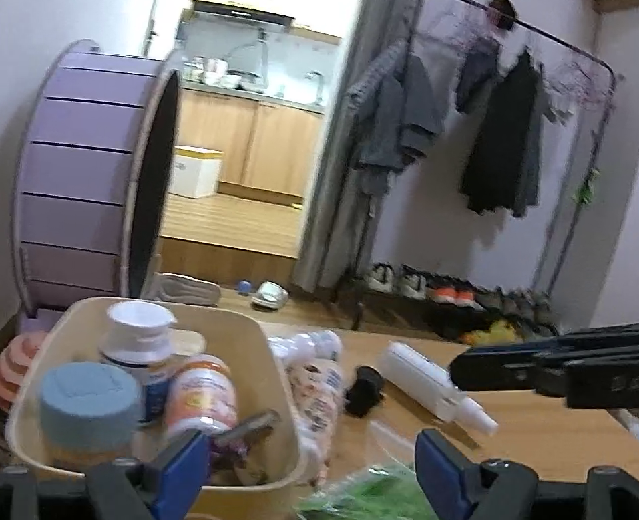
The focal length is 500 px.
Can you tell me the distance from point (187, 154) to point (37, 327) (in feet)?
7.319

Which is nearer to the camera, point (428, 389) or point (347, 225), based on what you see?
point (428, 389)

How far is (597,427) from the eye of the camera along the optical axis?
1.540ft

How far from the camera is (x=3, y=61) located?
0.933 meters

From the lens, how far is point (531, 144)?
5.938ft

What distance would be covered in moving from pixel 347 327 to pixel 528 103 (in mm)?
1172

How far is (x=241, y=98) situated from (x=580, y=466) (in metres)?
3.488

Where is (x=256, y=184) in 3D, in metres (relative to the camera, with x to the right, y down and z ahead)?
(-0.459, -0.559, 3.640)

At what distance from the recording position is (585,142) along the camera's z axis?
2.176m

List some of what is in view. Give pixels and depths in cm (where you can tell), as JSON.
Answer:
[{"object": "white spray bottle", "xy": [432, 385], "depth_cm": 41.9}, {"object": "clothes rack", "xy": [553, 40], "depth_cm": 195.7}, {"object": "beige bin", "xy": [278, 402]}, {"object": "green packet", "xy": [372, 516], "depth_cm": 24.6}, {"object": "orange-labelled bottle", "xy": [201, 396], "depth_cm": 28.6}, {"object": "white-capped bottle", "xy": [138, 335], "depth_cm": 29.4}]

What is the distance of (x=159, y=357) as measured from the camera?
0.988ft

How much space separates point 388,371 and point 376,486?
196mm

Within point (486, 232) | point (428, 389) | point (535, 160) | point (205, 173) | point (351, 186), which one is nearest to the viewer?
point (428, 389)

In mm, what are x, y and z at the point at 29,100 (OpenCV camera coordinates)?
(-780, -459, 1144)

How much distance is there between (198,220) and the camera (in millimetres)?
2604

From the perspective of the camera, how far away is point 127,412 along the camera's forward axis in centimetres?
20.4

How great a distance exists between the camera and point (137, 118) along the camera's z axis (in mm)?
1020

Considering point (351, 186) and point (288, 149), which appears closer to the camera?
point (351, 186)
